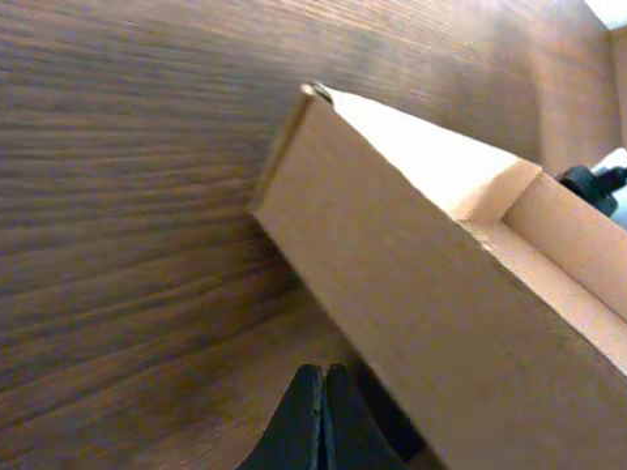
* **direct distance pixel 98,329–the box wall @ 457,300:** 0.077m
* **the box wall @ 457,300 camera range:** 0.081m
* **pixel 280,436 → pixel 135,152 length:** 0.075m
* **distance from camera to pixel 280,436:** 0.062m
